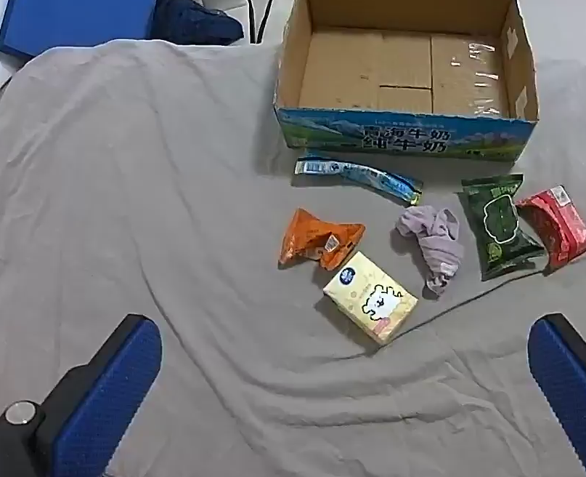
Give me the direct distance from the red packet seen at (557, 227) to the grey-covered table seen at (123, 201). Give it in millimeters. The distance is about 545 mm.
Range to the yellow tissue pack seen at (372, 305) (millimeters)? That's 463 mm.
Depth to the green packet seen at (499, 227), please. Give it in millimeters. Depth: 476 mm.
